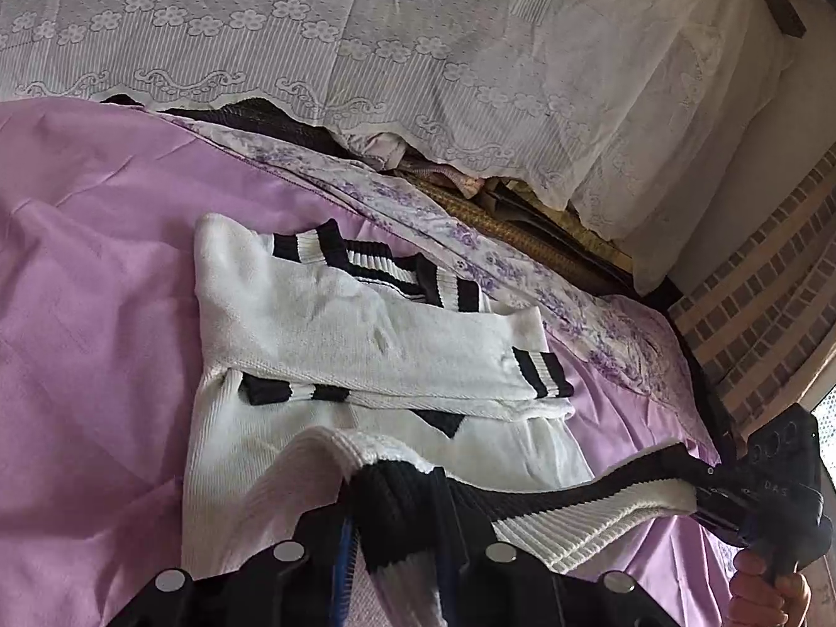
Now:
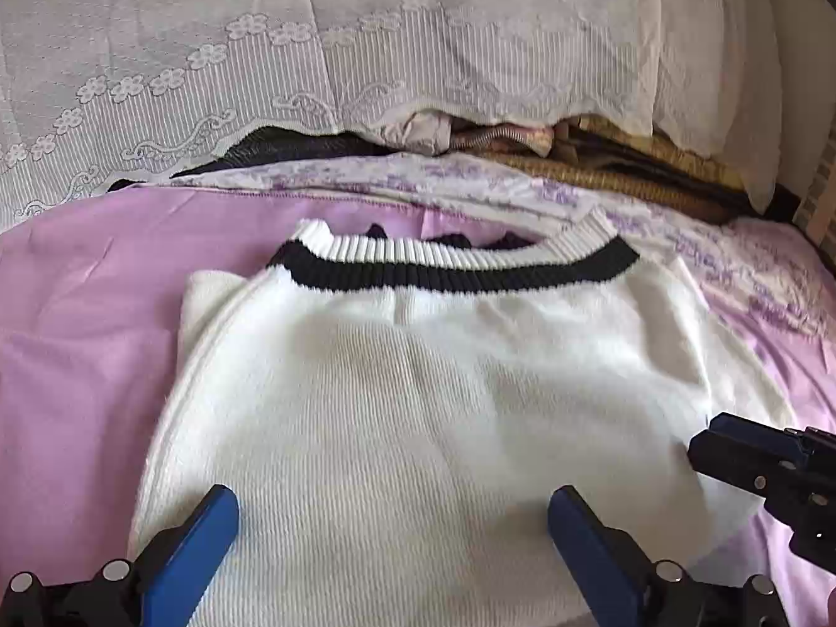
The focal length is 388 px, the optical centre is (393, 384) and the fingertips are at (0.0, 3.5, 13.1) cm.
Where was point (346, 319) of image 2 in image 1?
[294, 283]
